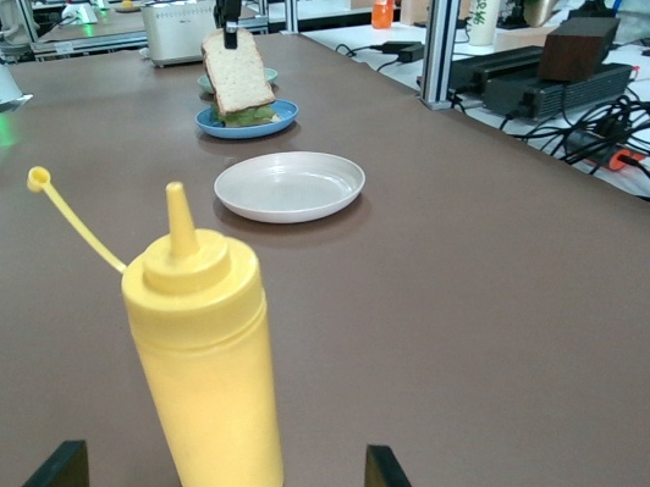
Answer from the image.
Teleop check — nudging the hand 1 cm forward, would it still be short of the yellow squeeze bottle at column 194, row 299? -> yes
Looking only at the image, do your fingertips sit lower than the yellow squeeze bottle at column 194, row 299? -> yes
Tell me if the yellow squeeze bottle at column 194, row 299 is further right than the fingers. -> no
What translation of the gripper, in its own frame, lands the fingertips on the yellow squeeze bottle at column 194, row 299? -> left by 1.5 cm / up by 5.0 cm / forward by 2.7 cm
